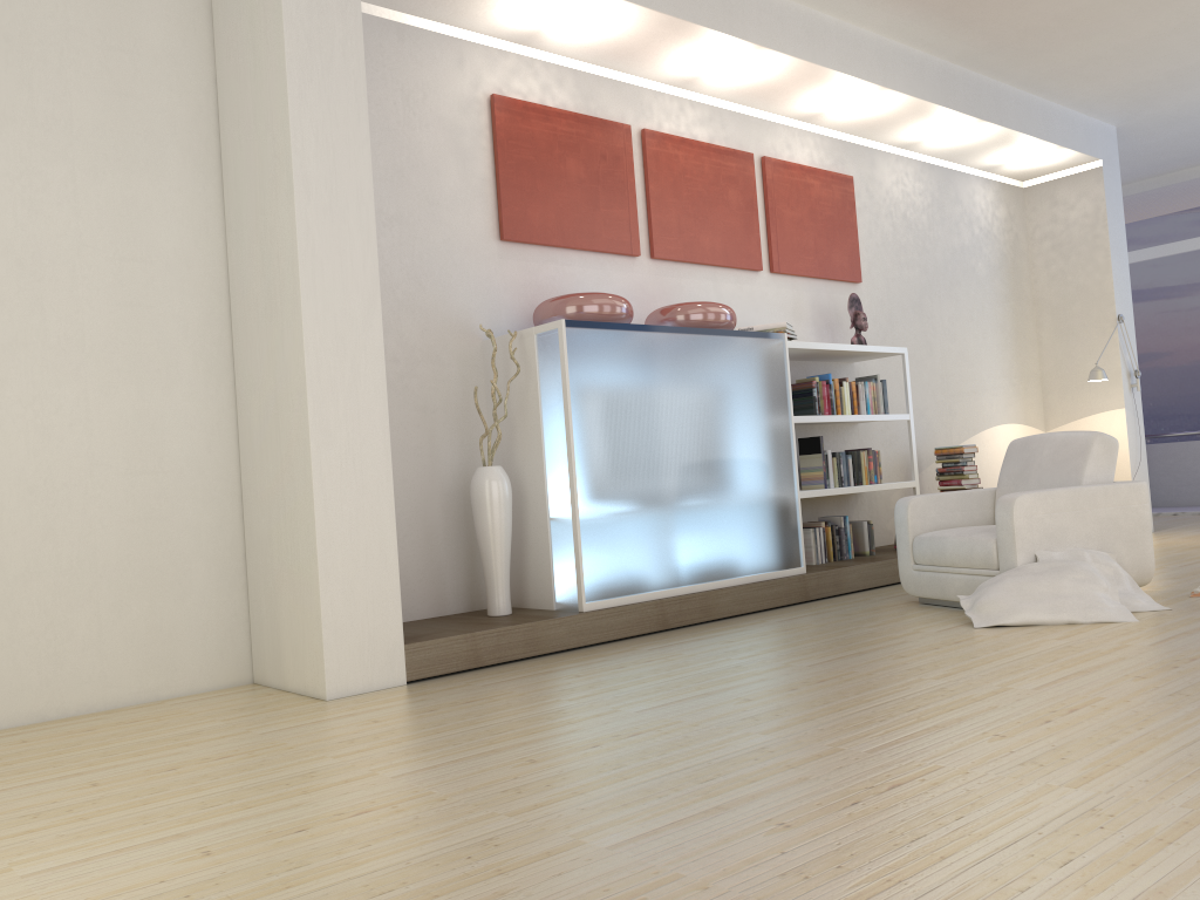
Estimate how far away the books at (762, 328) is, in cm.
661.9
